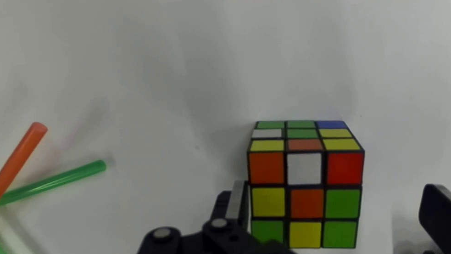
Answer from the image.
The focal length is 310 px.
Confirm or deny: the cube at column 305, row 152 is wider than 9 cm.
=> no
